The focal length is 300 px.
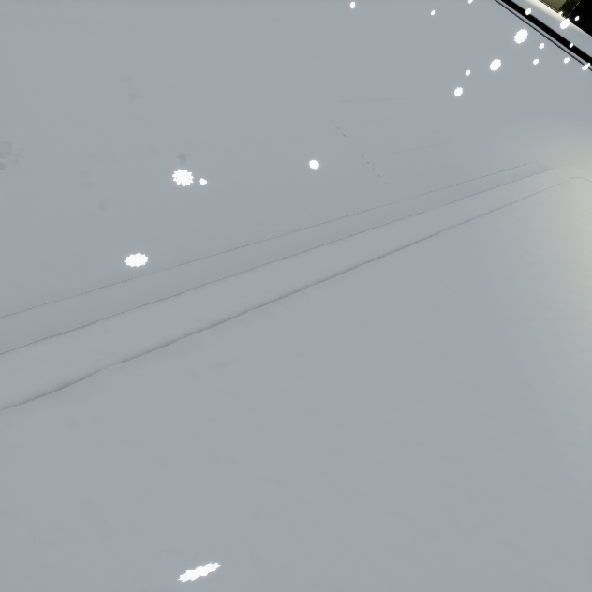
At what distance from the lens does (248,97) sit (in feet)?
15.0

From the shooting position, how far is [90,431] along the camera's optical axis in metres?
1.82

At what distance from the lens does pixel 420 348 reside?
2.83m

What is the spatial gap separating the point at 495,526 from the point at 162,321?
2.91 m

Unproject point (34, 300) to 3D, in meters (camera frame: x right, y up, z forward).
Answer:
(-2.05, -0.03, 2.35)

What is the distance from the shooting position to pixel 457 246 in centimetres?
378

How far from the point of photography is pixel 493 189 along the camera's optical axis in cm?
472

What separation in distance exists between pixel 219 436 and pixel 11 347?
1576 mm

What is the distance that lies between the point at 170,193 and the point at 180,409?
2307 millimetres

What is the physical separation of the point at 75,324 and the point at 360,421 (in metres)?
2.30

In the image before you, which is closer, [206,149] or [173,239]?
[173,239]

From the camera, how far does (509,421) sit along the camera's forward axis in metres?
2.73

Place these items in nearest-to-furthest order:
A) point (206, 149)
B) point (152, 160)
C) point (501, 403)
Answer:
point (501, 403) < point (152, 160) < point (206, 149)

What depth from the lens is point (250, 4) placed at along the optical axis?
20.7ft

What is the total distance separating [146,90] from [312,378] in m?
4.29

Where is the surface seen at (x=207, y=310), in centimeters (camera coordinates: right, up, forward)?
(-70, -11, 237)

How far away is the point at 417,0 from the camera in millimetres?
10528

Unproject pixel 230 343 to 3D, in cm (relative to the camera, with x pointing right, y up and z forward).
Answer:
(-51, -37, 234)

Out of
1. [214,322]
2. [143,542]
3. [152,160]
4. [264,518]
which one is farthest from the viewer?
[152,160]

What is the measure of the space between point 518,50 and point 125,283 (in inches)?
625

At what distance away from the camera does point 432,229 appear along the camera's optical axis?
148 inches

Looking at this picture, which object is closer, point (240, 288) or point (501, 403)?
point (240, 288)

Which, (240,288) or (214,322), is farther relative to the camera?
(240,288)
